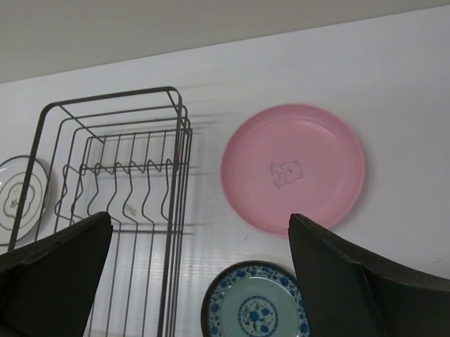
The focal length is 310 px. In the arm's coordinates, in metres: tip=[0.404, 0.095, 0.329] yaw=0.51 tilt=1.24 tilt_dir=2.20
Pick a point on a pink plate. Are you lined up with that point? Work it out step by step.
Pink plate: at (294, 159)
Spot straight below the gripper: (279, 266)
Error right in the picture ≈ 0.031 m
Error up in the picture ≈ 0.154 m
Picture right, in the arm's axes = (cos(yaw), sin(yaw)) = (cos(0.51), sin(0.51)) = (0.873, 0.488)
Picture up, in the arm's axes = (-sin(yaw), cos(yaw)) = (-0.488, 0.873)
Move = error right × picture right + error up × picture up = 0.031 × (0.873, 0.488) + 0.154 × (-0.488, 0.873) = (-0.048, 0.150) m
Target = tip + move = (0.404, 0.095) + (-0.048, 0.150) = (0.356, 0.245) m
Length of the move = √((-0.048)² + 0.150²) = 0.157 m
Lined up (within 0.02 m)? 0.157 ≥ 0.02, so no
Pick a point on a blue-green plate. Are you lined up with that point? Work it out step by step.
Blue-green plate: at (255, 327)
Spot straight below the gripper: (279, 266)
Error right in the picture ≈ -0.039 m
Error up in the picture ≈ -0.078 m
Picture right, in the arm's axes = (cos(yaw), sin(yaw)) = (cos(0.51), sin(0.51)) = (0.873, 0.488)
Picture up, in the arm's axes = (-sin(yaw), cos(yaw)) = (-0.488, 0.873)
Move = error right × picture right + error up × picture up = -0.039 × (0.873, 0.488) + (-0.078) × (-0.488, 0.873) = (0.004, -0.087) m
Target = tip + move = (0.404, 0.095) + (0.004, -0.087) = (0.408, 0.008) m
Length of the move = √(0.004² + (-0.087)²) = 0.087 m
Lined up (within 0.02 m)? 0.087 ≥ 0.02, so no
